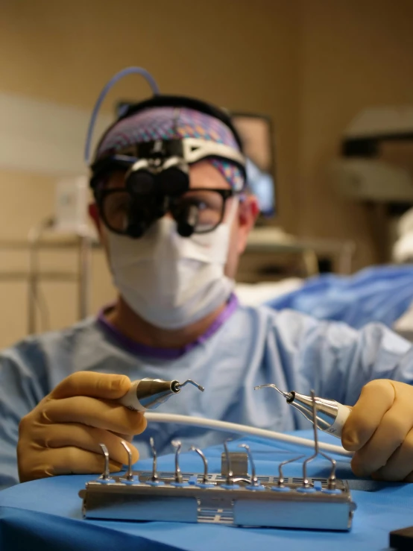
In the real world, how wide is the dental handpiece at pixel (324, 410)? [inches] 0.8 inches
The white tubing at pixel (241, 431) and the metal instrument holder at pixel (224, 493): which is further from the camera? The white tubing
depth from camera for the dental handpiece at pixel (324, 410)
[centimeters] 75.4 centimeters
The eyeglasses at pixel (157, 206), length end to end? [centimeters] 13.5 centimeters
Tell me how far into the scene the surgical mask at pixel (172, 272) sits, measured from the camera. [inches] 42.7 inches
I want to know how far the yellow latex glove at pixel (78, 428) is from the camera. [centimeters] 83.0 centimeters
